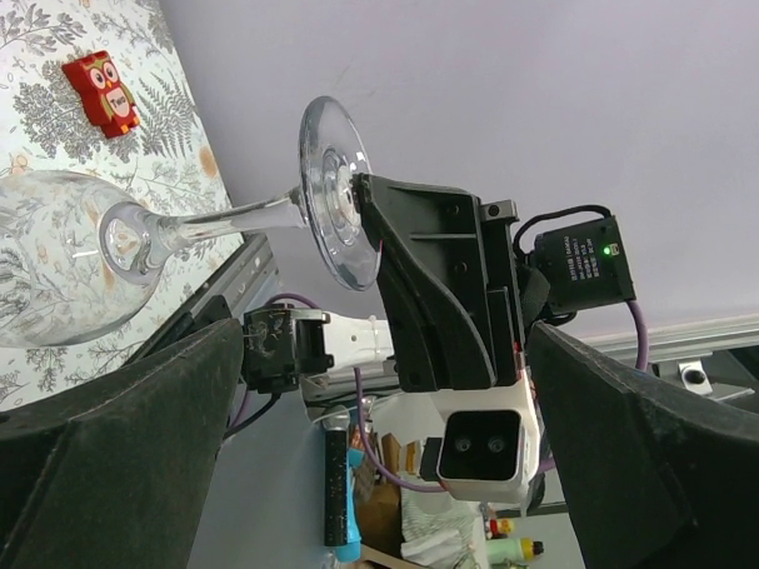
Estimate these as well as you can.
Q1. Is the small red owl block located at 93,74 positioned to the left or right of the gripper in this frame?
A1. The small red owl block located at 93,74? left.

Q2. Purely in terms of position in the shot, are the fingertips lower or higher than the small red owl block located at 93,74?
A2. In the shot, the fingertips appear lower than the small red owl block located at 93,74.

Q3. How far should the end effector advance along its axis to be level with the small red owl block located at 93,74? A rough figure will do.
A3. Roughly 13 in.

